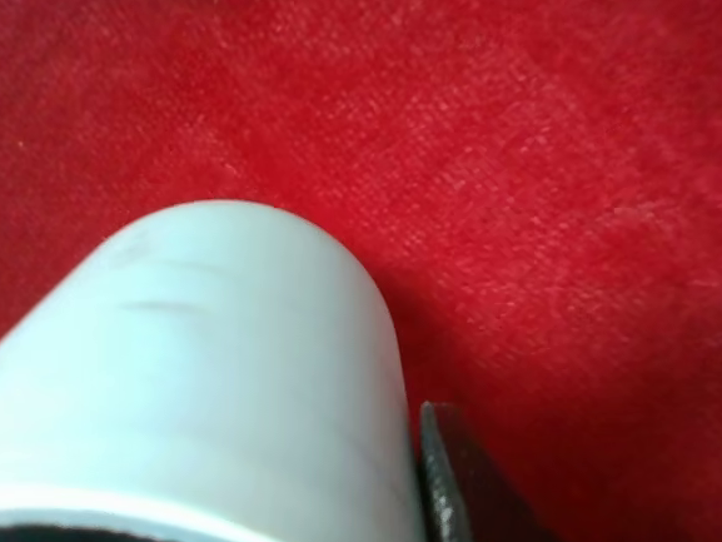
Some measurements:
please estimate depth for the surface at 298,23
Approximately 0.219 meters.

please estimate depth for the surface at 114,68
Approximately 0.229 meters.

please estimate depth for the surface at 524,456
Approximately 0.260 meters.

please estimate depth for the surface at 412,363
Approximately 0.252 meters.

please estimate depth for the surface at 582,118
Approximately 0.220 meters.

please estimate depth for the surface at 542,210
Approximately 0.231 meters.

